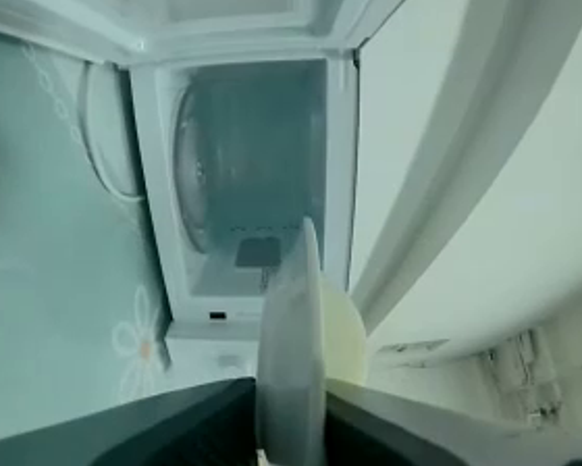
Prompt: Check whether the camera can see a plate. Yes or no?
Response: Yes

